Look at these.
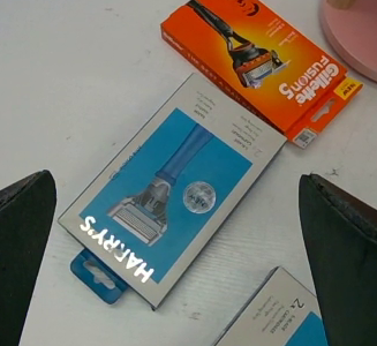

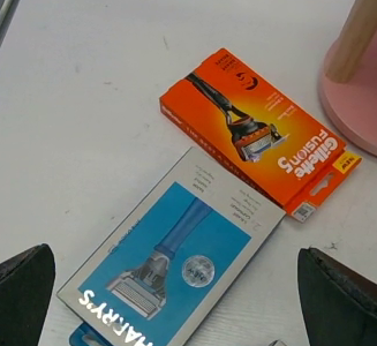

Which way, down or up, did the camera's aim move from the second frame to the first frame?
down
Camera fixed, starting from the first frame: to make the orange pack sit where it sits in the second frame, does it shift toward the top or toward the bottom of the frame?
toward the bottom
